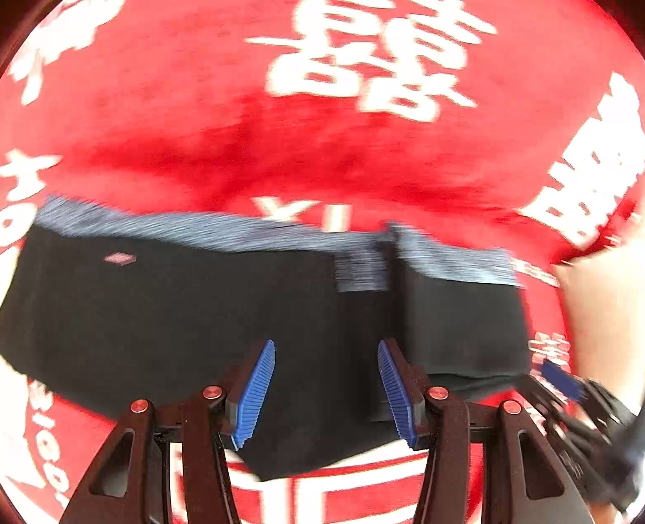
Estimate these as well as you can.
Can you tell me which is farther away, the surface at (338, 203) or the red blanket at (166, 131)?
the surface at (338, 203)
